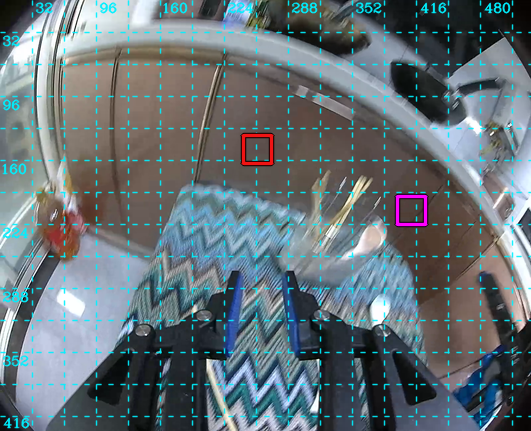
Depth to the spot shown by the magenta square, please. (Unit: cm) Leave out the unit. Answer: 43.3
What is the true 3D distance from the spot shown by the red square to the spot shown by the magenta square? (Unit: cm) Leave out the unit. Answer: 42.0
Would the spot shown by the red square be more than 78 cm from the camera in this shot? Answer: no
